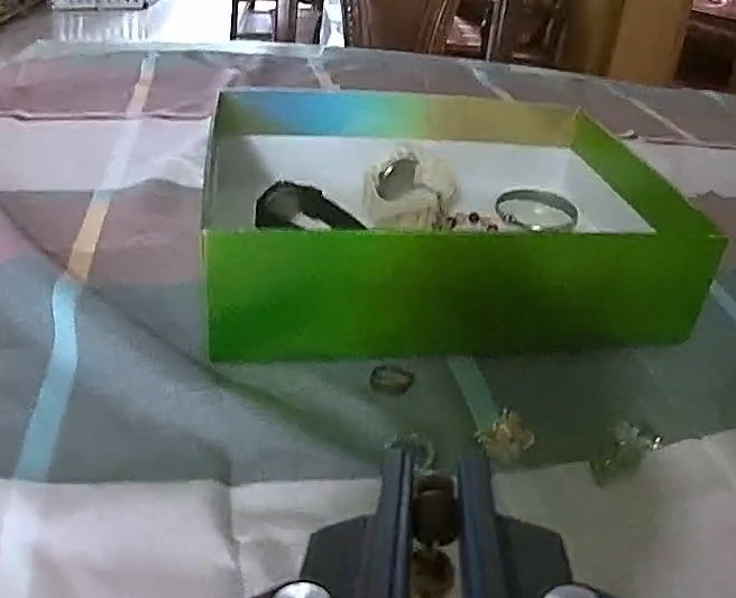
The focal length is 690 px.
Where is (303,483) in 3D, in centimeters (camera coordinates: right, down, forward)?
(-2.7, 7.5, 27.5)

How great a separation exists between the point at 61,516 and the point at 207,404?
86mm

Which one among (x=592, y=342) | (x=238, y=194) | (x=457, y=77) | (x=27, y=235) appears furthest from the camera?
(x=457, y=77)

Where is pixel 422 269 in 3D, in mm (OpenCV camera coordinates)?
(25, -13, 314)

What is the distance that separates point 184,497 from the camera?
26.1cm

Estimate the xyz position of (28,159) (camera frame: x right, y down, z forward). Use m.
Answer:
(-0.276, -0.110, 0.502)

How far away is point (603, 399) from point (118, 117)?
48.2 centimetres

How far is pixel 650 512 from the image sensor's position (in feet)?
0.898

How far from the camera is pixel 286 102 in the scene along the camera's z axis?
0.465 m

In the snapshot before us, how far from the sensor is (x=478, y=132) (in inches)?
19.66

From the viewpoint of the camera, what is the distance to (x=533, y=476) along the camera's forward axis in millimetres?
288

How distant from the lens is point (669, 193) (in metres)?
0.391

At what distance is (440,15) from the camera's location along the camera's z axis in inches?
43.90

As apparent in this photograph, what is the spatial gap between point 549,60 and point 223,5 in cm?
279.1

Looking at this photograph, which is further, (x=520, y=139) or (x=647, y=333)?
(x=520, y=139)

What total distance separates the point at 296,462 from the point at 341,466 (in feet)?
0.062

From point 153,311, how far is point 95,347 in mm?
43

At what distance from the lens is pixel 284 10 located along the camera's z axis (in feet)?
3.606

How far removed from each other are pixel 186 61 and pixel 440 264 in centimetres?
55.3

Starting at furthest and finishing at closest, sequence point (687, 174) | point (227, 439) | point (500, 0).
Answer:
point (500, 0)
point (687, 174)
point (227, 439)

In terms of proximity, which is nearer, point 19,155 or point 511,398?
point 511,398

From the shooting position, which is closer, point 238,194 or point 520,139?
point 238,194

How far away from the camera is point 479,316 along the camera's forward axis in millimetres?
338
